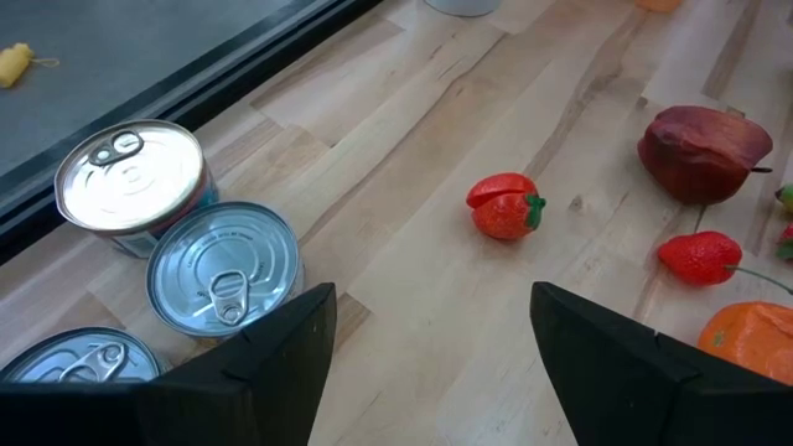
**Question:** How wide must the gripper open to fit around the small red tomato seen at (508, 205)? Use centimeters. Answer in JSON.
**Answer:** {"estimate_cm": 4.4}

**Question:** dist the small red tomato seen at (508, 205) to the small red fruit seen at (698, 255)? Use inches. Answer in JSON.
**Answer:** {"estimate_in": 5.1}

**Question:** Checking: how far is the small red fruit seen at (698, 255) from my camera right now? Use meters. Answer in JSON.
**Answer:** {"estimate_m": 0.259}

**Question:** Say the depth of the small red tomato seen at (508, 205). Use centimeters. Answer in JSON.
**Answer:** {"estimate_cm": 25.8}

